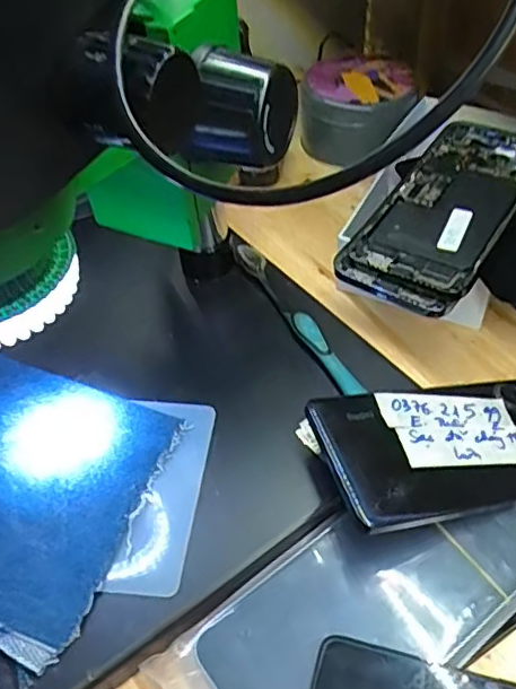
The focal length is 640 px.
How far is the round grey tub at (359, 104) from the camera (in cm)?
54.6
